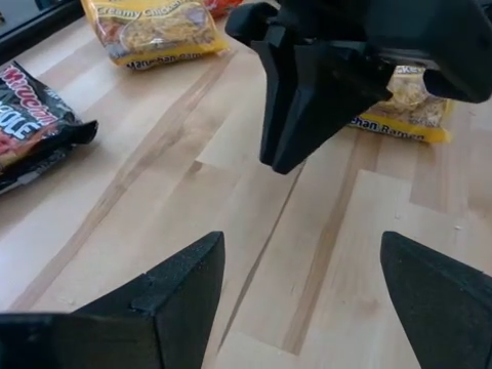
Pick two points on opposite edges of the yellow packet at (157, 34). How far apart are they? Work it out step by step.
Real span: about 12.7 cm
Opposite edges: (97, 34), (220, 34)
Apparent span = 220 - 97 = 123 px
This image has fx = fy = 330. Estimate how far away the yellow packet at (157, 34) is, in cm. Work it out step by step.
Depth = focal length * real span / apparent span = 330 * 12.7 / 123 = 34.1 cm
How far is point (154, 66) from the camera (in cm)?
36.6
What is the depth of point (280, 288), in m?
0.212
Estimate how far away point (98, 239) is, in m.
0.233
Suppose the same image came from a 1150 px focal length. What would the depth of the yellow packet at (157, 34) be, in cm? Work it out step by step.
Depth = focal length * real span / apparent span = 1150 * 12.7 / 123 = 118.7 cm
